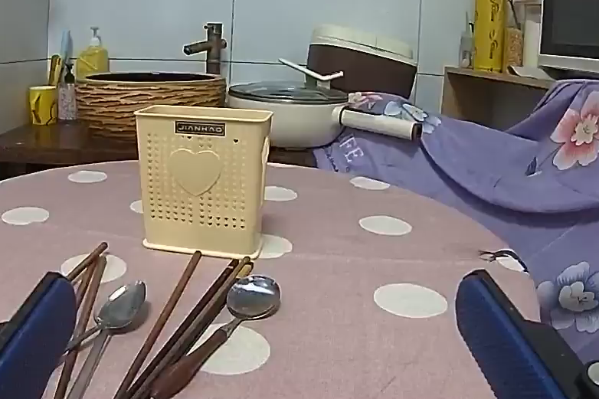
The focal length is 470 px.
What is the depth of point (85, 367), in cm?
29.6
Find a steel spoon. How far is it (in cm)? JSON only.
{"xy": [118, 309], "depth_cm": 35.1}
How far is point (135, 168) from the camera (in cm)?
84.4
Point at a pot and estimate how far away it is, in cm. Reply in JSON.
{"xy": [286, 106], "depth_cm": 99.1}
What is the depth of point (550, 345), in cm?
7.5
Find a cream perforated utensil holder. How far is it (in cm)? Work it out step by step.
Pixel: (203, 186)
Endpoints: (141, 177), (263, 185)
Span in pixels = √((263 − 141)² + (185 − 177)²) = 122 px
Real span ≈ 13.4 cm
Distance from the camera = focal length × real span ÷ span in pixels = 470 × 13.4 ÷ 122 = 51.6 cm
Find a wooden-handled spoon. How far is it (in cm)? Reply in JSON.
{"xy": [253, 299], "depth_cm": 39.0}
